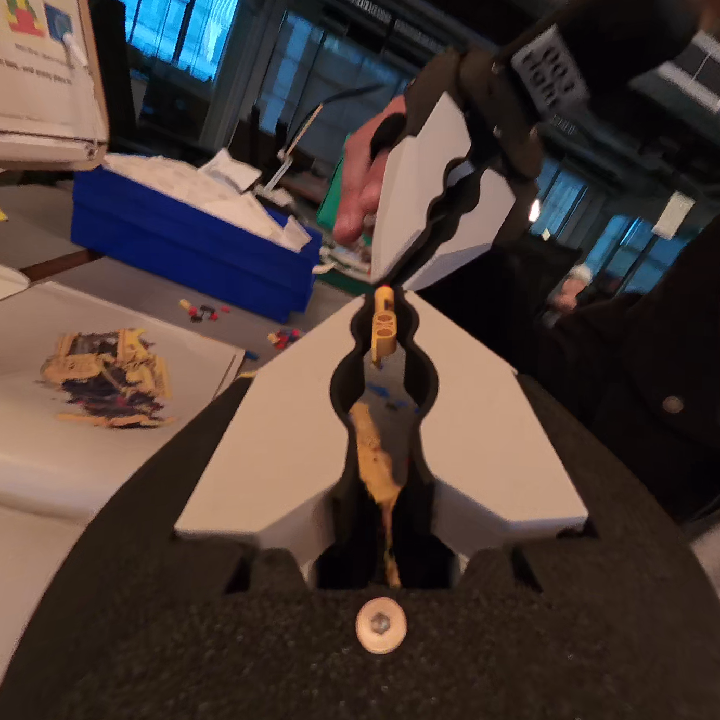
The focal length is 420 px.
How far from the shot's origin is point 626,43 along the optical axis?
6.61 inches

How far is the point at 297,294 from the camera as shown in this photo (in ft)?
1.776

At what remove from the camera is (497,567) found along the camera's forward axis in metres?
0.059

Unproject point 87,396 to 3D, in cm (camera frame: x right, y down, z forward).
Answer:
(-17.8, 2.2, 29.5)

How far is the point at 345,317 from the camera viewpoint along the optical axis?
4.61 inches

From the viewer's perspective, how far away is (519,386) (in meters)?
0.090

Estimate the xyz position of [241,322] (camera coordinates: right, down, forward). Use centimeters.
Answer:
(-14.2, -4.9, 52.4)

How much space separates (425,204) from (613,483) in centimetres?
12.7

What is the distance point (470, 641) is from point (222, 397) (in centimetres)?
6.4

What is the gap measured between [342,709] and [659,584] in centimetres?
4.5

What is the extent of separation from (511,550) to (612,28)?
0.725ft

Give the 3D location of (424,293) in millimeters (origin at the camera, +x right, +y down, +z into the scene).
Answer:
(56, -59, 350)

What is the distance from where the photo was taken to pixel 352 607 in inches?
2.11

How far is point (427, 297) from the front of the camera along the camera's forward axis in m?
0.355

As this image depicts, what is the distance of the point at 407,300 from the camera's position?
0.123 m

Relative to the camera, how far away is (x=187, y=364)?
39.4 cm

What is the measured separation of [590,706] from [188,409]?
333 mm

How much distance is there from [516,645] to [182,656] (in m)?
0.038
